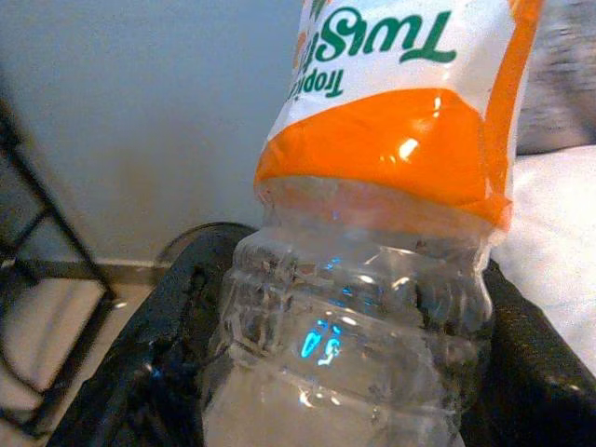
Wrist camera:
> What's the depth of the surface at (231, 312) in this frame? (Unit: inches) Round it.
Around 3 inches
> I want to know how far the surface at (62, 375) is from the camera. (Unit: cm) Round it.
Around 81 centimetres
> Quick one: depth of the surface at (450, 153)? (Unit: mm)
Around 63 millimetres
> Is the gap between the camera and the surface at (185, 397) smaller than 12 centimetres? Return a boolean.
True
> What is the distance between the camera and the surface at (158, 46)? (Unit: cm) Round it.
Around 61 centimetres
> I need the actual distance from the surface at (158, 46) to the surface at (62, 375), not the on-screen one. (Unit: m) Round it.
Around 0.70 metres
